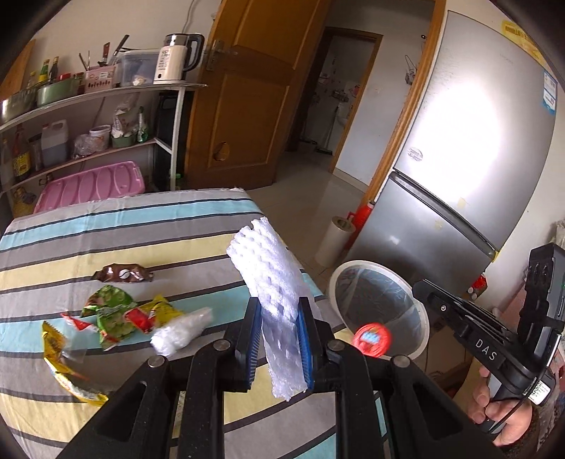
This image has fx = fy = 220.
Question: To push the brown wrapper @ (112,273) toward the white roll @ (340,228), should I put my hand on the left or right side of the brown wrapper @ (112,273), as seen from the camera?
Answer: left

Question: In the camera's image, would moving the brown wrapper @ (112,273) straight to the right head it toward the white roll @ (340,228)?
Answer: yes

